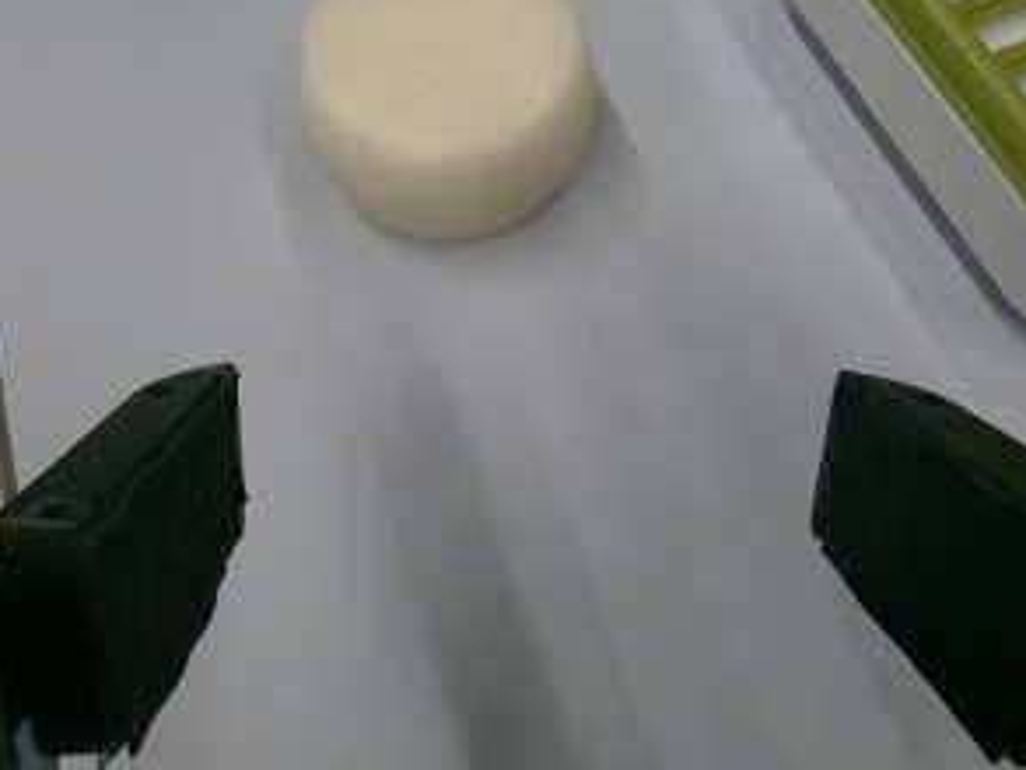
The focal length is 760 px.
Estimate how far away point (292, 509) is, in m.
0.16
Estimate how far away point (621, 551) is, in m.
0.16
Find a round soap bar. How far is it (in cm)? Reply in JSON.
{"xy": [446, 85], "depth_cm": 15.4}
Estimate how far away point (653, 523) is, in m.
0.16
